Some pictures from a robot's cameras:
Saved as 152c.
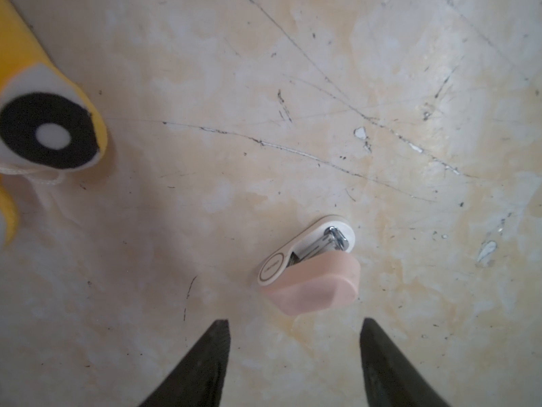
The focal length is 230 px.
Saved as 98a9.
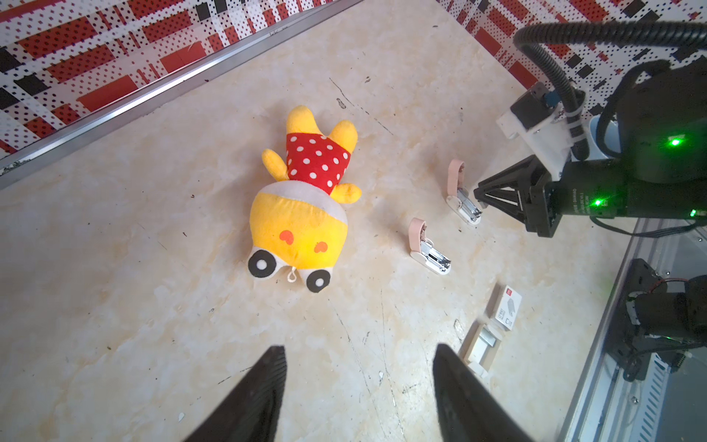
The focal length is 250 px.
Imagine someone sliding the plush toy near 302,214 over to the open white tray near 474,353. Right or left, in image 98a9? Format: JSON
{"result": "right"}
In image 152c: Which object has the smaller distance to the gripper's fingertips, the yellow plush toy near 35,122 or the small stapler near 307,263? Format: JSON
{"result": "small stapler"}
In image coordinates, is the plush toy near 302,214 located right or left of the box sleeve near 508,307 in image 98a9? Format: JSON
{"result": "left"}
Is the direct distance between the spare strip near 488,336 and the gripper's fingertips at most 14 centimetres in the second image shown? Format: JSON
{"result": false}
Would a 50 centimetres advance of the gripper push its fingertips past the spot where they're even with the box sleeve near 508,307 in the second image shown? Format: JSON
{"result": true}
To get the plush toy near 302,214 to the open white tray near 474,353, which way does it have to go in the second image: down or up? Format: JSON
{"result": "down"}
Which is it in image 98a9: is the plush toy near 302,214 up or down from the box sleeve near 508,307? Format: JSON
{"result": "up"}
